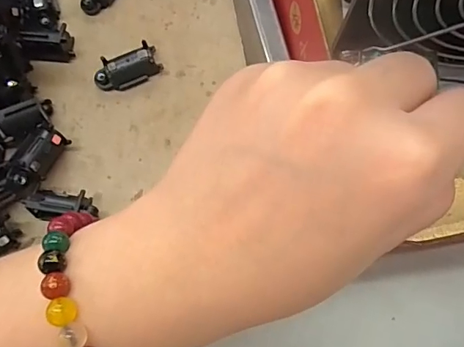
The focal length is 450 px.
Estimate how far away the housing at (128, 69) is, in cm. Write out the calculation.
Endpoints: (94, 82), (155, 57)
True size ≈ 3.6 cm
Size in pixels = √((155 − 94)² + (82 − 57)²) = 66 px
Depth = focal length × true size ÷ size in pixels = 450 × 3.6 ÷ 66 = 24.5 cm
